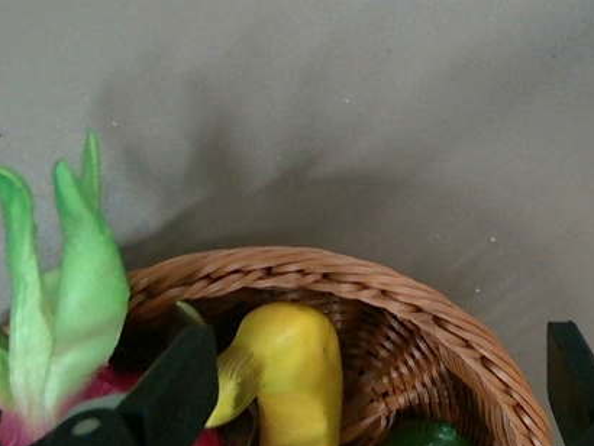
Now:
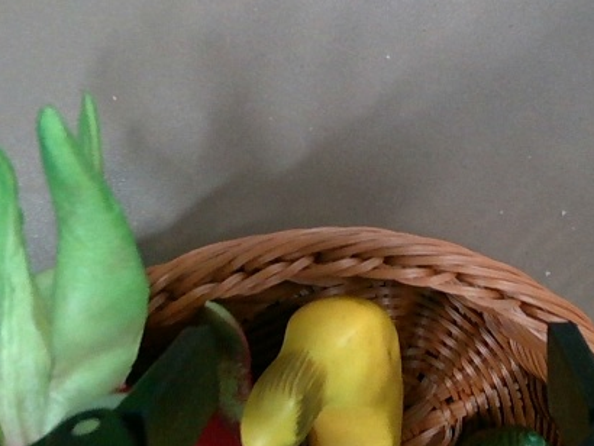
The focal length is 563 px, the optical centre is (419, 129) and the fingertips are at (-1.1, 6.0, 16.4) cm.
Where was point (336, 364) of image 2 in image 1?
[274, 356]
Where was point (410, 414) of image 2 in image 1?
[351, 404]
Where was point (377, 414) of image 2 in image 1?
[313, 400]
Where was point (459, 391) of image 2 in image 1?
[394, 387]
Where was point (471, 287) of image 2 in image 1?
[394, 301]
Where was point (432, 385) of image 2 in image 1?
[370, 381]
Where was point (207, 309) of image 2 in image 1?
[178, 307]
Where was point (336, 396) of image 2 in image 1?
[273, 382]
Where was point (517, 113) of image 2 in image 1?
[456, 153]
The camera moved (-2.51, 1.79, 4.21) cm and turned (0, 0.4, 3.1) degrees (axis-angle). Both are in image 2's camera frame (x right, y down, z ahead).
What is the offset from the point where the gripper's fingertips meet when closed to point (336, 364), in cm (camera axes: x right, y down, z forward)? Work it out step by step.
Match in image 1: (274, 356)
Lens distortion: small
Without the rotation = (274, 356) rotated by (0, -0.4, -3.1) degrees = (282, 364)
Disparity in x = 282 - 336 = -54 px
Pixels from centre = 282 - 419 = -137 px
Depth = (focal length * move right - pixels from centre * move ahead) / disparity = (563 * (-2.51) - (-137) * 4.21) / (-54) = (-1413.13 - (-576.77)) / (-54) = -836.36 / (-54) = 15.5 cm
Right of the camera = (x - centre x) * depth / focal length = (336 - 419) * 15.5 / 563 = -2.3 cm
Down from the camera = (y - centre y) * depth / focal length = (364 - 129) * 15.5 / 563 = 6.5 cm
From the fingertips = (right, down, depth) - fingertips = (-2.3, 6.5, 15.5) - (-1.1, 6.0, 16.4) = (-1.2, 0.5, -0.9) cm
Would the fingertips close on that exact spot? yes
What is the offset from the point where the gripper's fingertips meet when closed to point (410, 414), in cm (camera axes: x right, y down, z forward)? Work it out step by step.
Match in image 1: (351, 404)
Lens distortion: small
Without the rotation = (351, 404) rotated by (0, -0.4, -3.1) degrees = (362, 408)
Disparity in x = 362 - 410 = -48 px
Pixels from centre = 362 - 419 = -57 px
Depth = (focal length * move right - pixels from centre * move ahead) / disparity = (563 * (-2.51) - (-57) * 4.21) / (-48) = (-1413.13 - (-239.97)) / (-48) = -1173.16 / (-48) = 24.4 cm
Right of the camera = (x - centre x) * depth / focal length = (410 - 419) * 24.4 / 563 = -0.4 cm
Down from the camera = (y - centre y) * depth / focal length = (414 - 129) * 24.4 / 563 = 12.4 cm
From the fingertips = (right, down, depth) - fingertips = (-0.4, 12.4, 24.4) - (-1.1, 6.0, 16.4) = (0.7, 6.4, 8.0) cm
Would the fingertips close on that exact spot? no
